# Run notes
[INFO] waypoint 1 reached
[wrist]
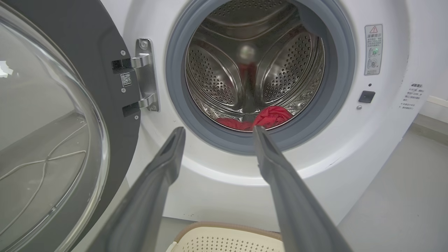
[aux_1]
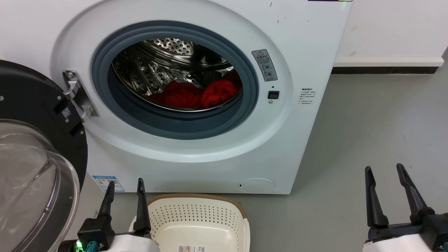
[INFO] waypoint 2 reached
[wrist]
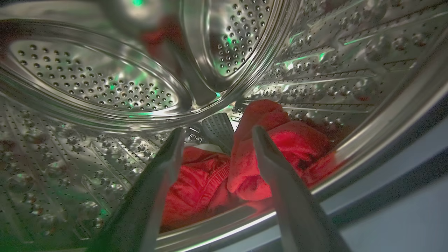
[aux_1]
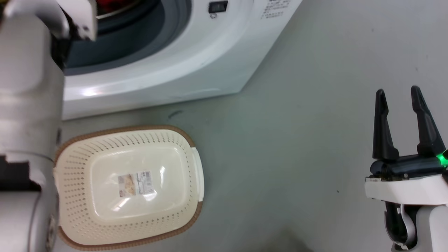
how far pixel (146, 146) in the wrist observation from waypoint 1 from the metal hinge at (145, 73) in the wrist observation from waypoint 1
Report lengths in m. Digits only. 0.170
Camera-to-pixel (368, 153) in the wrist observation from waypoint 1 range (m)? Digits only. 0.353
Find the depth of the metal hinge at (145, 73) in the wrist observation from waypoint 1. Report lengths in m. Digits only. 0.329
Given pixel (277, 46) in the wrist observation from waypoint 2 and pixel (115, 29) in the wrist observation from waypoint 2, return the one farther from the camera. pixel (277, 46) in the wrist observation from waypoint 2
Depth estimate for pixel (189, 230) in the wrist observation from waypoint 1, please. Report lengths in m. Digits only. 0.411
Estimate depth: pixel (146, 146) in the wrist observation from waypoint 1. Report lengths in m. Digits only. 0.406
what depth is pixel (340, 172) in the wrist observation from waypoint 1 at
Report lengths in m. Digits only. 0.387
